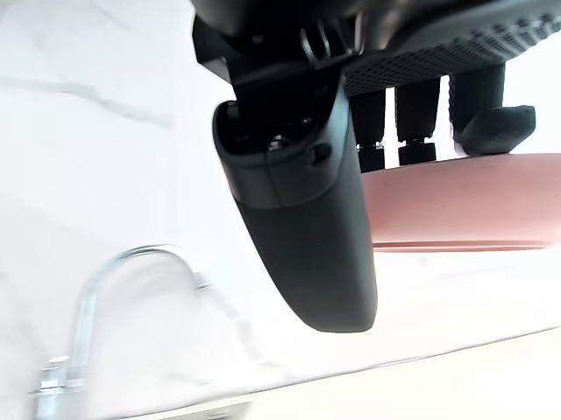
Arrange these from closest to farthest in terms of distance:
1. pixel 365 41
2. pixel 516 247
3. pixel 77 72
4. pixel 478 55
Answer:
1. pixel 365 41
2. pixel 478 55
3. pixel 516 247
4. pixel 77 72

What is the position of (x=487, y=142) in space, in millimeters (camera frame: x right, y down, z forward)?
(70, -25, 92)

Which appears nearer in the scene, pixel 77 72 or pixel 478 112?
pixel 478 112

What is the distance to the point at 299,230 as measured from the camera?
6.4 centimetres

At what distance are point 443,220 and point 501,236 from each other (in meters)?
0.02

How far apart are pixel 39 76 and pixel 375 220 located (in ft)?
2.12

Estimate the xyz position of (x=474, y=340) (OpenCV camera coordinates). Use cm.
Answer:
(45.5, 31.0, 64.1)

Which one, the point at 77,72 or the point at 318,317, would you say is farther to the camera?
the point at 77,72

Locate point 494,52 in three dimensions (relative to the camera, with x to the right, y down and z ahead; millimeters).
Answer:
(56, -43, 71)

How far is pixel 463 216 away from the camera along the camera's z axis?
9.2 centimetres

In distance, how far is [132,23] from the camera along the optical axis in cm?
52.7

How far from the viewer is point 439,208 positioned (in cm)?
9.1

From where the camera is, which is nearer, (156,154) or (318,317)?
(318,317)

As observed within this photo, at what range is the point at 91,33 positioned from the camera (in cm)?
50.1

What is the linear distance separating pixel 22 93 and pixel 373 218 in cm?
63.8

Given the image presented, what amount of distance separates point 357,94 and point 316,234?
2.25 inches

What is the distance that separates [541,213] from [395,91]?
0.230 ft

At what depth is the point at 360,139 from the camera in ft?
0.39

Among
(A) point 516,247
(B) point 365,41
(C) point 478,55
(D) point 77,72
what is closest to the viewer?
(B) point 365,41

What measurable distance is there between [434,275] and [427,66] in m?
0.67

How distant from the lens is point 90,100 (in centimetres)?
48.6

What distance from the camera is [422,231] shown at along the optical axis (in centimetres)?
9.8

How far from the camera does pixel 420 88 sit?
0.11m
